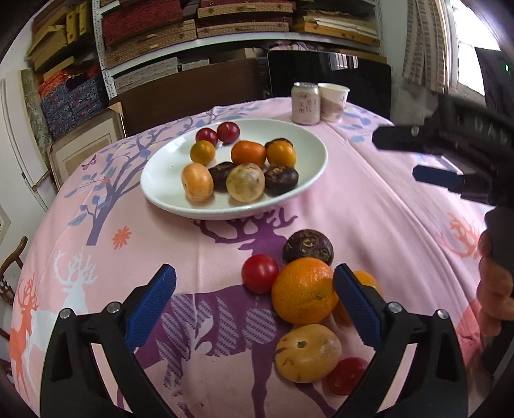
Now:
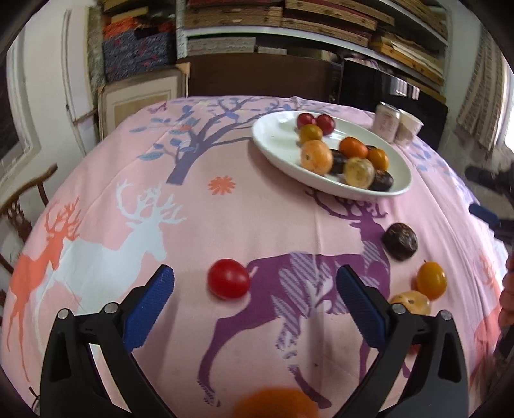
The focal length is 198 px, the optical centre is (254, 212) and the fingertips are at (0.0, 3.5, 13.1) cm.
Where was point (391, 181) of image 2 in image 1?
[295, 176]
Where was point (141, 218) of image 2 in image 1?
[71, 283]
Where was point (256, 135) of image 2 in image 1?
[142, 177]
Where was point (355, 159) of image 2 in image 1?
[237, 168]
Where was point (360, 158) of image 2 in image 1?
[245, 165]
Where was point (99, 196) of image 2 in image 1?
[45, 269]
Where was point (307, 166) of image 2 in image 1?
[188, 195]
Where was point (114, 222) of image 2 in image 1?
[55, 291]
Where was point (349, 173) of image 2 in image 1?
[228, 189]
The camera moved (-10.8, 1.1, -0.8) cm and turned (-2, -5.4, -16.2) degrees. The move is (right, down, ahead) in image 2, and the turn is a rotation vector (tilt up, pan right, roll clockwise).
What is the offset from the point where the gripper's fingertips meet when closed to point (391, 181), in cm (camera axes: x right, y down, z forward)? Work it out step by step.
Same point in image 1: (295, 176)
Lens distortion: too large to triangulate
Depth ≈ 21.1 cm
Right of the camera ≈ 18.0 cm
Down from the camera ≈ -4.0 cm
Offset = (right, down, depth) − fingertips = (18.0, -4.0, 21.1) − (0.0, 3.5, 13.1) = (18.0, -7.5, 8.0) cm
If I closed now, would that point be between the fingertips? no
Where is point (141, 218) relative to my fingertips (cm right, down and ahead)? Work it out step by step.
Same point in image 1: (71, 283)
Lens distortion: too large to triangulate
Depth ≈ 18.6 cm
Right of the camera ≈ -12.0 cm
Down from the camera ≈ 0.7 cm
Offset = (right, down, depth) − fingertips = (-12.0, 0.7, 18.6) − (0.0, 3.5, 13.1) = (-12.0, -2.8, 5.5) cm
If I closed now, would that point be between the fingertips? no
